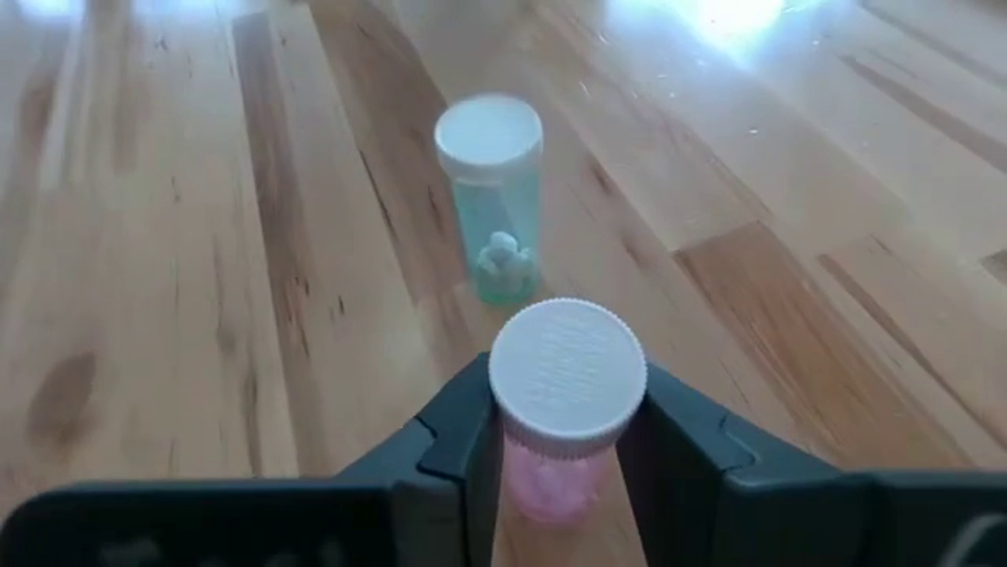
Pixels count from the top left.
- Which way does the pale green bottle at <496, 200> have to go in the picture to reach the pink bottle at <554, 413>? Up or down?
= down
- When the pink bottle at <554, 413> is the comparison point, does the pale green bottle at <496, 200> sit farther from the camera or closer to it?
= farther
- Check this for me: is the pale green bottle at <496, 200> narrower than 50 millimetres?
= yes
